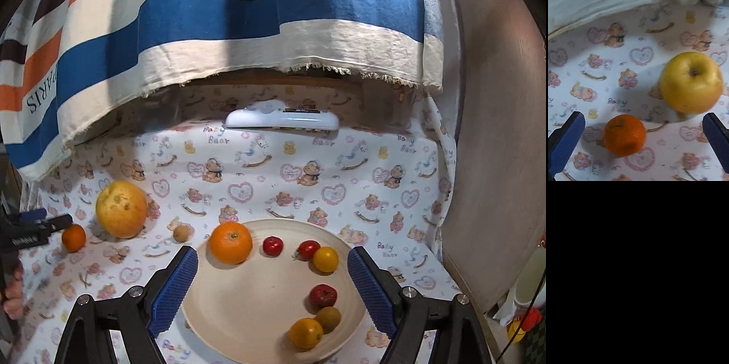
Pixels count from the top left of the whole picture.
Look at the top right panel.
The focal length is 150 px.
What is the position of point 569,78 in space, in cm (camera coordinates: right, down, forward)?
(-11.4, -1.8, 22.6)

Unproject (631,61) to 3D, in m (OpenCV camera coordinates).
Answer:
(-0.010, -0.044, 0.220)

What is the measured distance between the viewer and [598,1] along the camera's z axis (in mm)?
112

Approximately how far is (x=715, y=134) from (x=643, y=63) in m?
0.159

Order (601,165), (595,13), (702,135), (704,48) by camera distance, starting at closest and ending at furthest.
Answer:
(595,13), (601,165), (702,135), (704,48)

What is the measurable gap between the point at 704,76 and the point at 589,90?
17.6cm

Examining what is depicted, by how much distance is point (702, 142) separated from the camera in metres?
0.177

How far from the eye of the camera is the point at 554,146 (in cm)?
6.9

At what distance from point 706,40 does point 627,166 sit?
205mm

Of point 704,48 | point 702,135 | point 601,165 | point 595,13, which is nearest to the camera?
point 595,13

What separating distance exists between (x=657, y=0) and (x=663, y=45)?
0.101 meters

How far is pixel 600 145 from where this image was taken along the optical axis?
7.01 inches

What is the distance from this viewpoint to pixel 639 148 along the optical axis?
0.524 feet

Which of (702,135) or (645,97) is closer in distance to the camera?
(702,135)

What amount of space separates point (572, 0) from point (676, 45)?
154 millimetres

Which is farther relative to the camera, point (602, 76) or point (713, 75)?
point (602, 76)

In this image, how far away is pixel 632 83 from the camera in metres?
0.237

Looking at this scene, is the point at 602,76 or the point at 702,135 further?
the point at 602,76

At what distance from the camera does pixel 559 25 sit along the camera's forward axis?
119 mm

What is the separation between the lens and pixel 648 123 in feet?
0.665

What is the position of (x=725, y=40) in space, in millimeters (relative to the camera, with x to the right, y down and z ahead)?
(139, -76, 194)

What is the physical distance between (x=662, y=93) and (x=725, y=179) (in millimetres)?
146

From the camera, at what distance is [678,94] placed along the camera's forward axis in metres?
0.171
